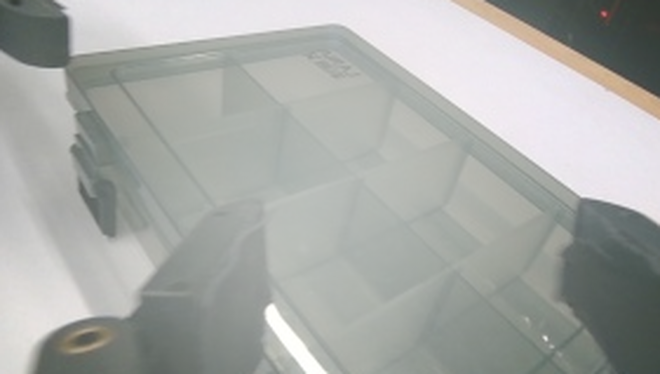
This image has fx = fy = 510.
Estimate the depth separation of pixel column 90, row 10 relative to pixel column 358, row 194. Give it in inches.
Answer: by 5.8 inches
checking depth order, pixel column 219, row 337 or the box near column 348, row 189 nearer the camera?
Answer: Going with pixel column 219, row 337.
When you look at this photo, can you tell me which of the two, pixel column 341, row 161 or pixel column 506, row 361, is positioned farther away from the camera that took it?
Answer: Pixel column 341, row 161, it's more distant.
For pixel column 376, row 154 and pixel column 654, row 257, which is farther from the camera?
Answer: Pixel column 376, row 154 is more distant.
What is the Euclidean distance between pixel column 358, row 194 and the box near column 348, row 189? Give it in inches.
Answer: I'd say 0.2 inches.
